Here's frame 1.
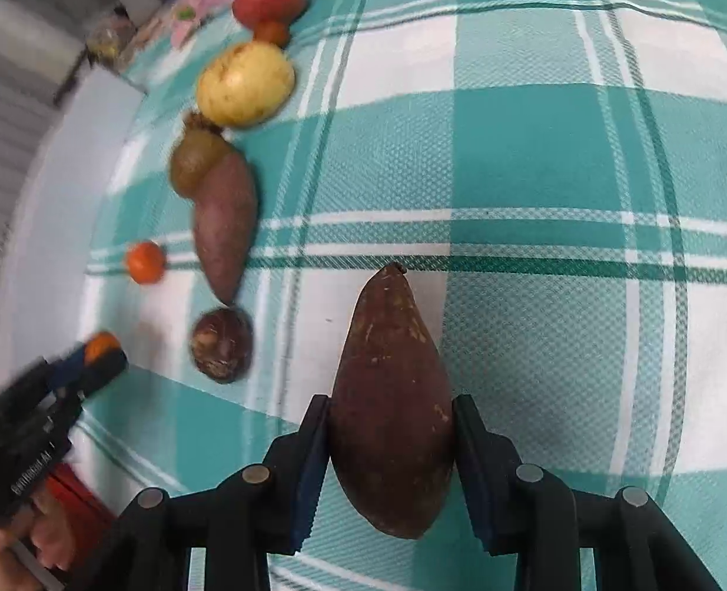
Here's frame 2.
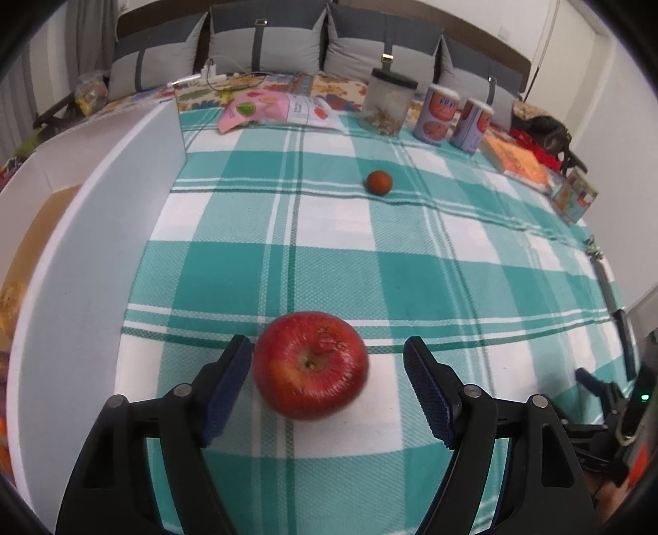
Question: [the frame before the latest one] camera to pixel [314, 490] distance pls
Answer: 8.1 cm.

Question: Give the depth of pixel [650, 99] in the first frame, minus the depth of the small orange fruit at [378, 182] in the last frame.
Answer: -16.5 cm.

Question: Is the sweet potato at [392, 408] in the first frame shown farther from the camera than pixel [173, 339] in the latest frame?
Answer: No.

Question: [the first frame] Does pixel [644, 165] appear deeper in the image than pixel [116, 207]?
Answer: No.

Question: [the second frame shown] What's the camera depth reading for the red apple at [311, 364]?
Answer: 12.5 cm.

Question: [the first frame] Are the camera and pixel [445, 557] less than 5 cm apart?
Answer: No.

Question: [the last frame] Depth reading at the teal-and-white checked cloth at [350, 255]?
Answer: 23.4 cm.

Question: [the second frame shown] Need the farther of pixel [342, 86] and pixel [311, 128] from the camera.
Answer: Pixel [342, 86].

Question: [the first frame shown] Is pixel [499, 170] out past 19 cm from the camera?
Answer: No.

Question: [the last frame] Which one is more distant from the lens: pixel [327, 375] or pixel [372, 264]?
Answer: Pixel [372, 264].

